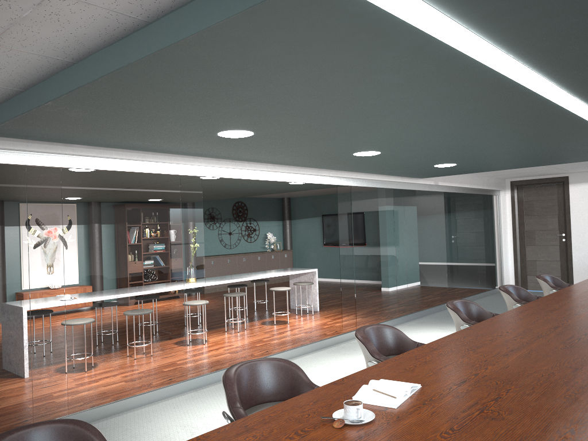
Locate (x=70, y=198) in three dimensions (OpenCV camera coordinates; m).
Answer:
(-1.64, -0.16, 3.72)

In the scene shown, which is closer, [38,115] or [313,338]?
[38,115]

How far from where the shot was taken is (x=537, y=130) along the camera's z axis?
3769 millimetres

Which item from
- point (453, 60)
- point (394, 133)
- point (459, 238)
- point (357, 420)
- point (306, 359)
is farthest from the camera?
point (459, 238)

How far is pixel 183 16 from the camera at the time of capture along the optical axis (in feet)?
5.73

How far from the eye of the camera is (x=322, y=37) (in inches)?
69.8

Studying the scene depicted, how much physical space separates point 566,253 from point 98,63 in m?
9.34

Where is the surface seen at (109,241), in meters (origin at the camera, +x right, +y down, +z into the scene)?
(-1.42, 0.16, 3.94)

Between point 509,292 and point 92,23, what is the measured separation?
13.3 ft

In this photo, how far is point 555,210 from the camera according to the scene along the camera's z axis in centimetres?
949

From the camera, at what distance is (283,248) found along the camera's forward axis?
1387 cm

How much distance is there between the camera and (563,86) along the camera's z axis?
2.56 m

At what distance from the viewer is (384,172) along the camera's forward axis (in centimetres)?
638

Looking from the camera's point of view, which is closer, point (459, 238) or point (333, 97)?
point (333, 97)

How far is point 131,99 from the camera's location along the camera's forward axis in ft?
8.15

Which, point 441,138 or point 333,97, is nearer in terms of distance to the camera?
point 333,97

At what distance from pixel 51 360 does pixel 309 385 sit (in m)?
2.20

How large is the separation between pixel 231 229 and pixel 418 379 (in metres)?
10.6

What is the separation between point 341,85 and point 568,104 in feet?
4.73

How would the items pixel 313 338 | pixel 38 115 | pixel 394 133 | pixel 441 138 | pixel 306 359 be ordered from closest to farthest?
pixel 38 115 < pixel 394 133 < pixel 441 138 < pixel 306 359 < pixel 313 338

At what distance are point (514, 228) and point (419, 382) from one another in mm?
8688

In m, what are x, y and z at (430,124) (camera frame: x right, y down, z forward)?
(0.91, -0.64, 3.40)

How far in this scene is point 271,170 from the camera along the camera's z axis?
517cm
